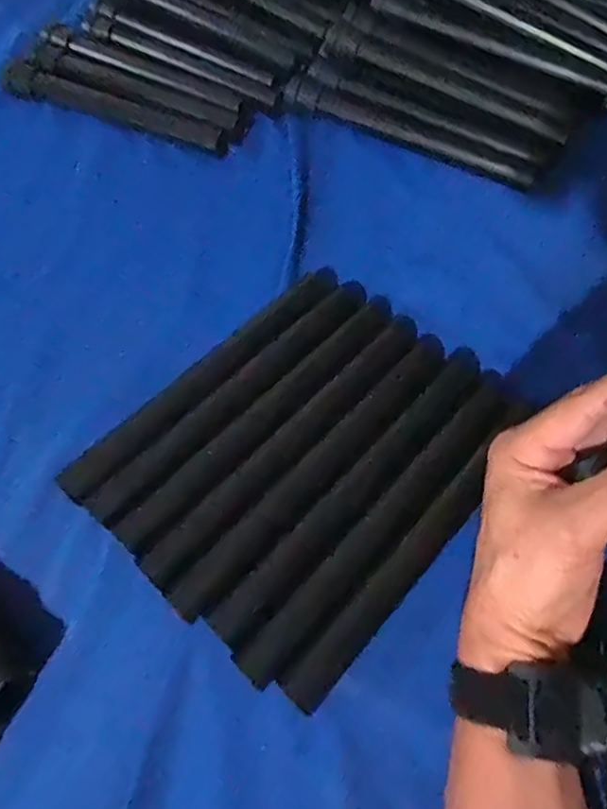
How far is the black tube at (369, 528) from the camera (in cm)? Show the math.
Opposite edges: (501, 392), (247, 676)
Real size ≈ 23.7 cm
Apparent size = sqrt((501 - 247)^2 + (676 - 392)^2) = 381 px
Focal length ≈ 530 px
Depth = focal length * real size / apparent size = 530 * 23.7 / 381 = 33.0 cm
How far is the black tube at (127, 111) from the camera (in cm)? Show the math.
Opposite edges: (6, 73), (221, 148)
Real size ≈ 22.2 cm
Apparent size = sqrt((221 - 6)^2 + (148 - 73)^2) = 228 px
Depth = focal length * real size / apparent size = 530 * 22.2 / 228 = 51.6 cm
